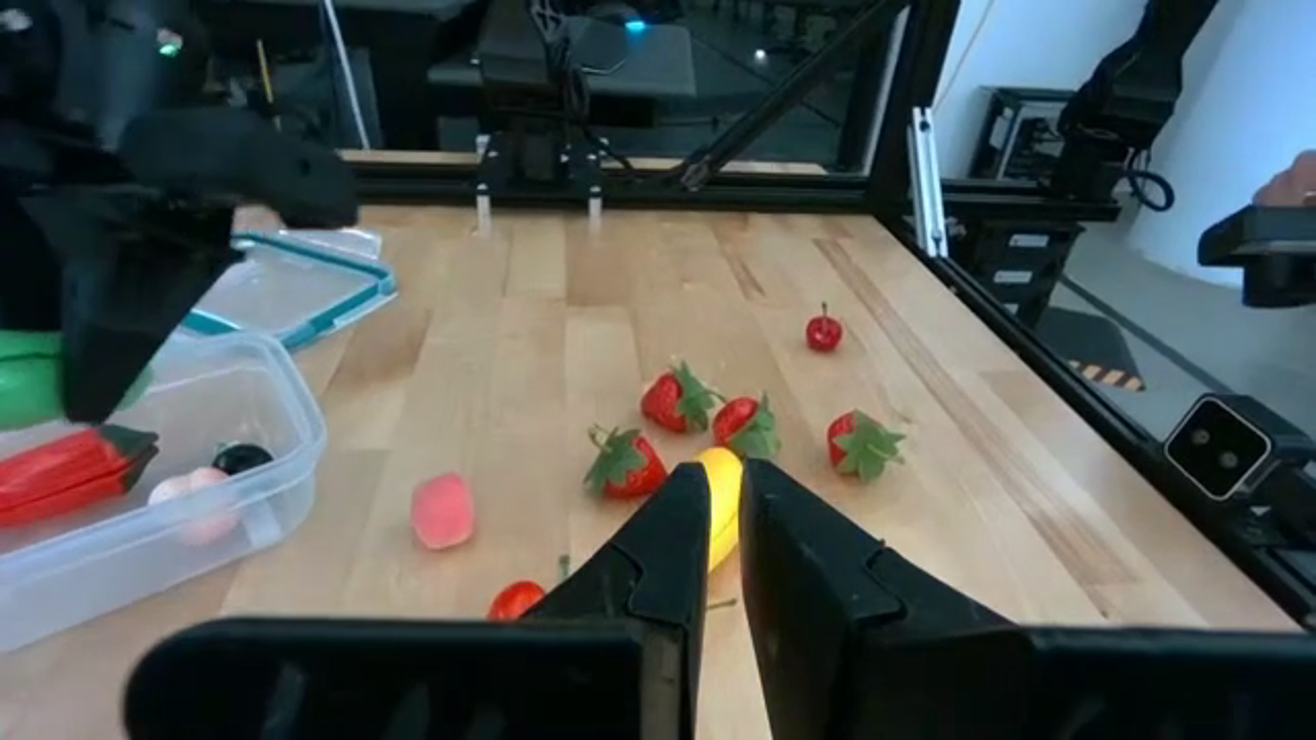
Excluding the object nearer the left edge of the view, which one remains, the red pepper at (75, 471) or the pink ball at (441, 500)? -> The pink ball.
Suppose the pink ball and the red pepper at (75, 471) swapped spots. In the image, which side of the red pepper at (75, 471) would the pink ball then be on: right or left? -> Left.
